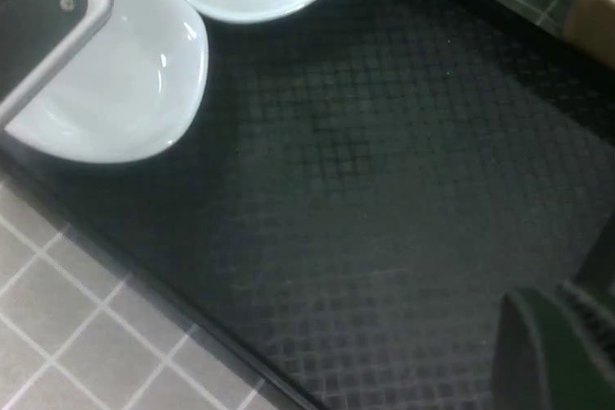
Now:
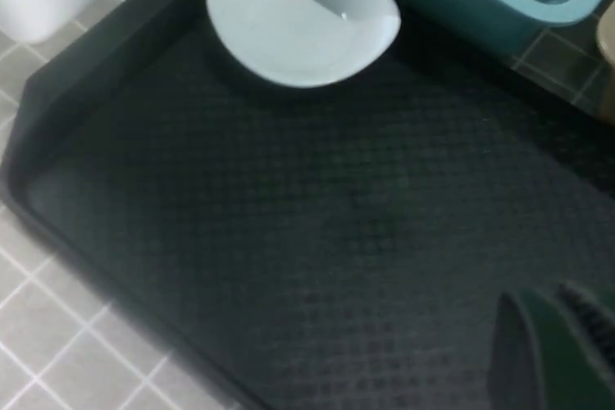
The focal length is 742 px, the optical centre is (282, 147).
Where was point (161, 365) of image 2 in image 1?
[117, 289]
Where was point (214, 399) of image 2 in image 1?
[172, 322]
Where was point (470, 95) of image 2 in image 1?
[434, 16]
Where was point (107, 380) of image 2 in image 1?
[62, 305]
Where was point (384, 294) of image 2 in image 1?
[344, 217]
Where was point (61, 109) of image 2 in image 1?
hidden
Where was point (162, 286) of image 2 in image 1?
[118, 211]
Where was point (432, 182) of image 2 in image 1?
[394, 105]
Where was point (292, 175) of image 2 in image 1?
[251, 98]
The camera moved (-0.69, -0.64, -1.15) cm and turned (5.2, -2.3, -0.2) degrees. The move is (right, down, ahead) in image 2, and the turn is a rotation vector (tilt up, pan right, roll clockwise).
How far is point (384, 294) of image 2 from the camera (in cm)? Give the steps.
In image 1: (344, 217)
Lens distortion: small
With the camera's turn undone = (344, 217) rotated by (-5.2, 2.3, 0.2) degrees = (375, 286)
Parallax in x = 375 - 384 = -9 px, too small to triangulate
Depth by eye ~ 45.4 cm
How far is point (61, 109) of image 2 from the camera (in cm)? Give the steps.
In image 1: hidden, so can't triangulate
Depth by eye ~ 48.5 cm
